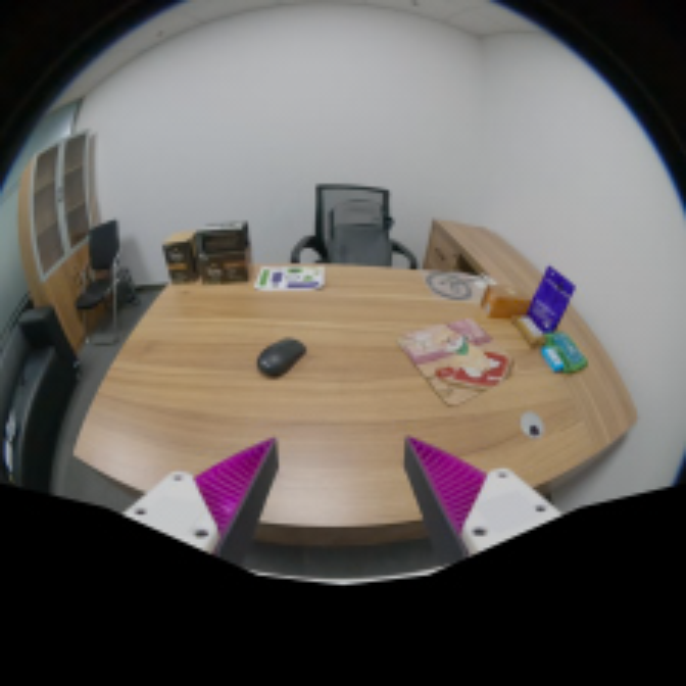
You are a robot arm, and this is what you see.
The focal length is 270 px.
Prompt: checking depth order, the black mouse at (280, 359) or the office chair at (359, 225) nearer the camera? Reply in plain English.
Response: Looks like the black mouse.

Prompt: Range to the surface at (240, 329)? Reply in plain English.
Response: 58.4 cm or so.

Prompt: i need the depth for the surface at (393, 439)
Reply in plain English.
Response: The depth is 41.4 cm.

